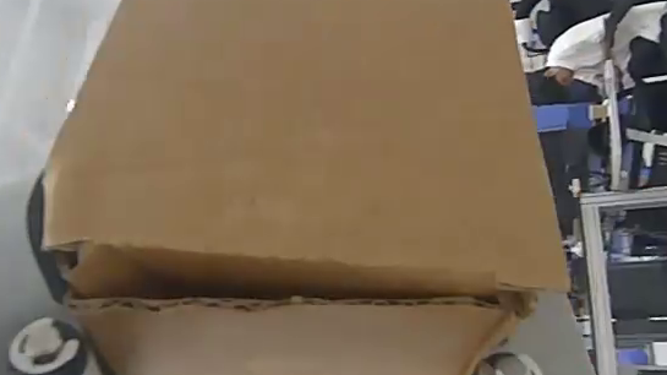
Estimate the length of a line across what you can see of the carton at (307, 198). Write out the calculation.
Real span ≈ 7.8 cm
Edges: (44, 190), (552, 207)
Span in pixels = √((552 - 44)² + (207 - 190)²) = 508 px
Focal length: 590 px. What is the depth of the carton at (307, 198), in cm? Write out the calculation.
Distance from the camera = focal length · real span / span in pixels = 590 · 7.8 / 508 = 9.1 cm
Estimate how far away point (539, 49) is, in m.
4.204
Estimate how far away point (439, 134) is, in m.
0.097
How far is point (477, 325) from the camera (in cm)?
8.9
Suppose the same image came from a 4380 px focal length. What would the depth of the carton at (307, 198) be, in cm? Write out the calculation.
Distance from the camera = focal length · real span / span in pixels = 4380 · 7.8 / 508 = 67.3 cm
